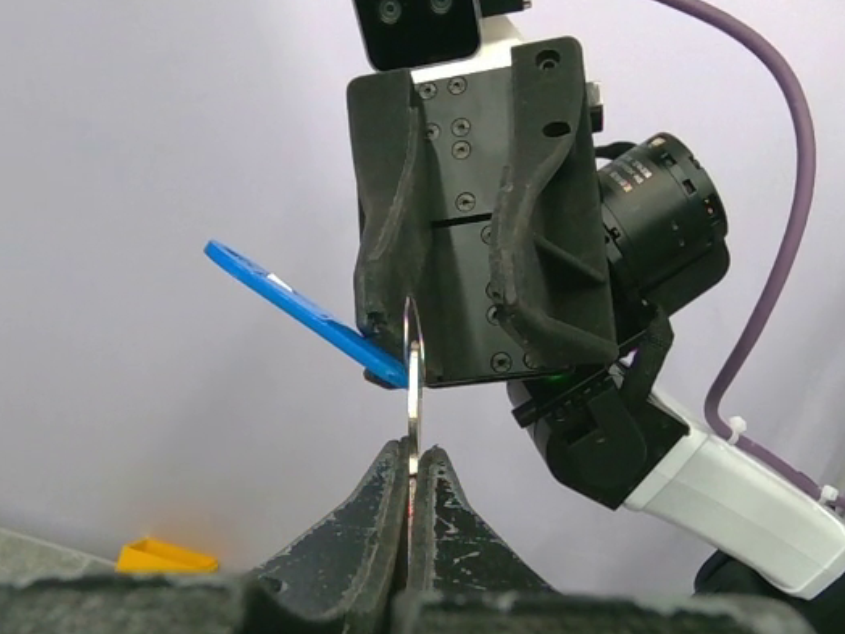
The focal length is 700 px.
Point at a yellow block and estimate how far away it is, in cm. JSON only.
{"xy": [157, 550], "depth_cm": 84.0}
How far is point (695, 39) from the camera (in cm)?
60.6
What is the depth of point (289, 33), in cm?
61.3
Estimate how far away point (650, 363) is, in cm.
32.5
